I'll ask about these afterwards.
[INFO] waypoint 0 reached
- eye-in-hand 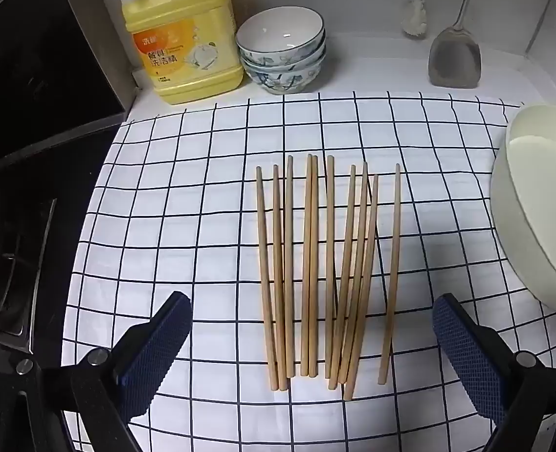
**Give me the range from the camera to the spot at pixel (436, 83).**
37.6 centimetres

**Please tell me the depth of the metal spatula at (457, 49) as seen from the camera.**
32.0 centimetres

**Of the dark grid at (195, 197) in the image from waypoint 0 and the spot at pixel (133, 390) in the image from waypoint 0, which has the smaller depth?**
the spot at pixel (133, 390) in the image from waypoint 0

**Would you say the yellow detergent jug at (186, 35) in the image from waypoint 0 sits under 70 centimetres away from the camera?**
yes

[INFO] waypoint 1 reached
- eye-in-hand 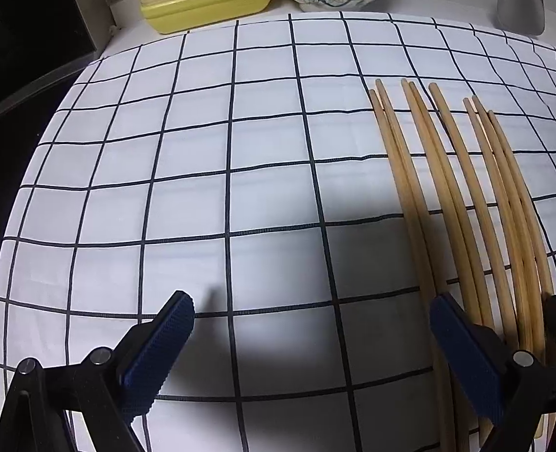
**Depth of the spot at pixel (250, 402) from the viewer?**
11.2 centimetres

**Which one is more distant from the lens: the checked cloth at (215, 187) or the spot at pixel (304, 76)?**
the spot at pixel (304, 76)

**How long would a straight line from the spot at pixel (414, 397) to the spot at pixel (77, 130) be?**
26.8 centimetres

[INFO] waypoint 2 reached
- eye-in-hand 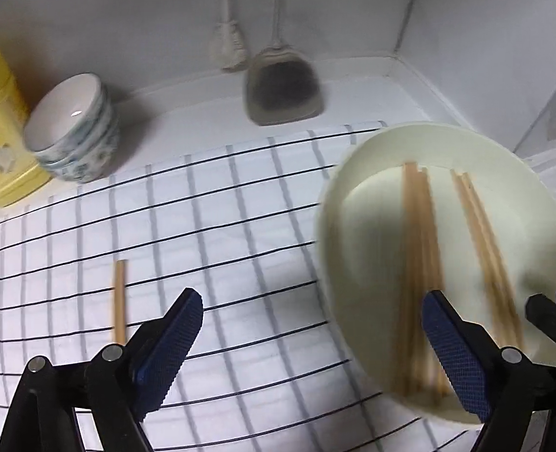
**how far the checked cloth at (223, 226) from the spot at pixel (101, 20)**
28.6 centimetres

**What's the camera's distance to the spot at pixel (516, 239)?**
26.2 centimetres

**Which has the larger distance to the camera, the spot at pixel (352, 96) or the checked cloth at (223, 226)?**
the spot at pixel (352, 96)

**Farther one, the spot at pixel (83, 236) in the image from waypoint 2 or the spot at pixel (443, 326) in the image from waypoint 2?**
the spot at pixel (83, 236) in the image from waypoint 2

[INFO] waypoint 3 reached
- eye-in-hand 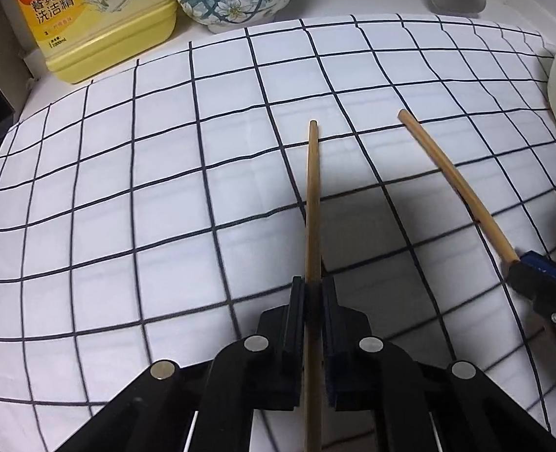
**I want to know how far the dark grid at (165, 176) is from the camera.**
16.8 centimetres

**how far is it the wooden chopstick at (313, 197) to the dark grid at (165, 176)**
8.9 centimetres

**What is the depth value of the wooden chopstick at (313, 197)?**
14.9 centimetres

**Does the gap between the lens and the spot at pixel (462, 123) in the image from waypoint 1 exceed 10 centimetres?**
yes

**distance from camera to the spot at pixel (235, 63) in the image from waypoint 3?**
19.8 centimetres

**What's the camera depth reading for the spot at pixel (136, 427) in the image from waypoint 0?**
23.0 centimetres

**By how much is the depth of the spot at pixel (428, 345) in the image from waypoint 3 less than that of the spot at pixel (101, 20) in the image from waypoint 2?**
12.1 centimetres

